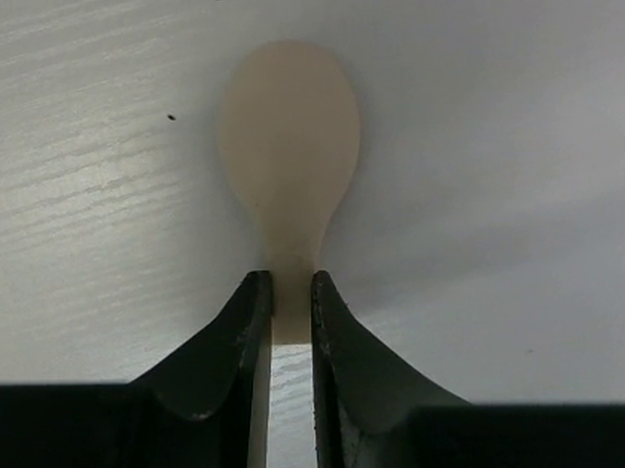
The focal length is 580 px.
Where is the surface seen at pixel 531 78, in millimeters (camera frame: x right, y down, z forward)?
(53, -38, 142)

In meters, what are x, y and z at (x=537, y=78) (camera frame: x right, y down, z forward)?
(0.055, -0.038, 0.142)

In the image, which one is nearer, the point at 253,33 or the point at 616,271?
the point at 253,33

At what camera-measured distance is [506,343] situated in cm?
16.3

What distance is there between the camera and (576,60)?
0.466 feet

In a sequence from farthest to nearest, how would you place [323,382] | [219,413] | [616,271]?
[616,271], [323,382], [219,413]

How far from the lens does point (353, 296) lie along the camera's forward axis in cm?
15.3

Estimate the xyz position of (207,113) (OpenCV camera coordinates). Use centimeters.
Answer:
(-2.5, -2.9, 13.6)

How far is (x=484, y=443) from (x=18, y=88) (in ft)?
0.43

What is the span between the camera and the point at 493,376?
16.5 centimetres

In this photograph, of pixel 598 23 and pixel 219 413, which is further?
pixel 598 23

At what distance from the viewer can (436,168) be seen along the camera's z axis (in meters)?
0.15

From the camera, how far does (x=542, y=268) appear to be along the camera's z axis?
157mm

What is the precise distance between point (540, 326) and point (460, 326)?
0.02 meters

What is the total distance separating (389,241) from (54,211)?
3.29 inches

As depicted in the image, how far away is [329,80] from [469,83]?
3.4 centimetres

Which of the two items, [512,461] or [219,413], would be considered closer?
[512,461]

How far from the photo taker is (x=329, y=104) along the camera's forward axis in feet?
0.45

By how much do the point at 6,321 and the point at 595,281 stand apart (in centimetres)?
15.5

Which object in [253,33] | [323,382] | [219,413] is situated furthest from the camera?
[253,33]

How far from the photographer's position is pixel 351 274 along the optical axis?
151 millimetres

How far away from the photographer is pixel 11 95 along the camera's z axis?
0.425 ft

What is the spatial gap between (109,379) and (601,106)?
0.474 feet
